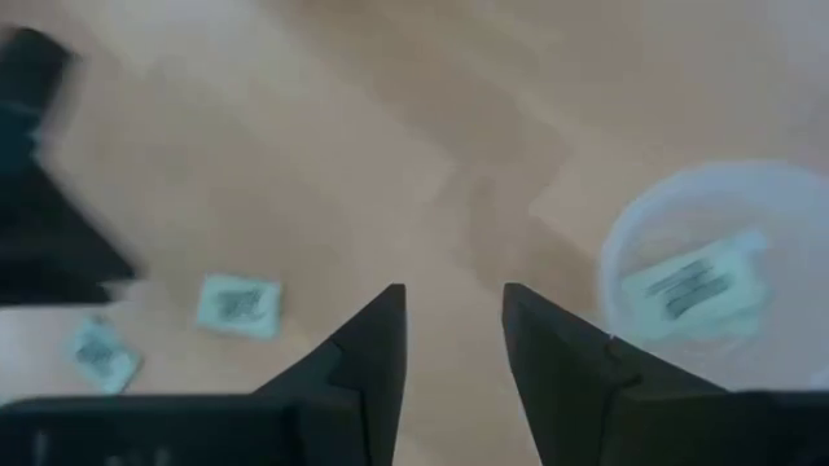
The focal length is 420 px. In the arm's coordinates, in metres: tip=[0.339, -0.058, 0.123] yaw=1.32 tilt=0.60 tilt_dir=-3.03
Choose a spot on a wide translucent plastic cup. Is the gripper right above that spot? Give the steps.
Wide translucent plastic cup: pixel (777, 206)
Where the gripper would land: (489, 311)
Offset right in the picture: about 0.148 m
Offset up in the picture: about 0.052 m
Picture right, in the arm's axes = (cos(yaw), sin(yaw)) = (cos(1.32), sin(1.32)) = (0.248, 0.969)
Picture up, in the arm's axes = (-sin(yaw), cos(yaw)) = (-0.969, 0.248)
Move = offset right * picture right + offset up * picture up = 0.148 * (0.248, 0.969) + 0.052 * (-0.969, 0.248) = (-0.014, 0.156) m
Target = tip + move = (0.339, -0.058) + (-0.014, 0.156) = (0.325, 0.098) m
Length of the move = sqrt((-0.014)^2 + 0.156^2) = 0.157 m
Lined up (within 0.02 m)? 0.157 >= 0.02, so no
